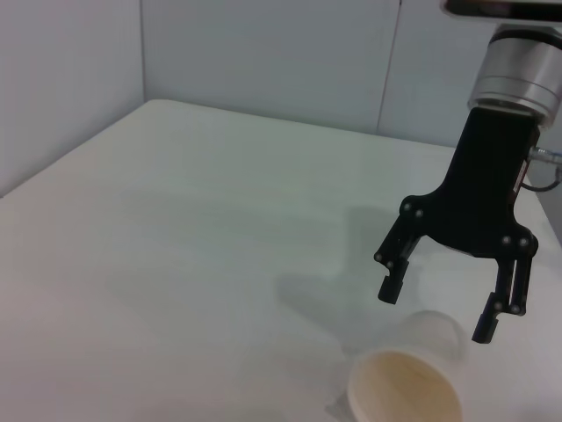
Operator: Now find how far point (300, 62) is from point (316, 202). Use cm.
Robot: 28.4cm
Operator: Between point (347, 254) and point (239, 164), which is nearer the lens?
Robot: point (347, 254)
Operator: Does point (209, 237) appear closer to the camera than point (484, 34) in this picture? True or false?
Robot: true
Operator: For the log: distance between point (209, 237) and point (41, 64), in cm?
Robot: 29.2cm
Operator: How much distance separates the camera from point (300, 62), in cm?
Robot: 81.5cm
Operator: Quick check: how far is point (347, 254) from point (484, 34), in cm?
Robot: 41.2cm
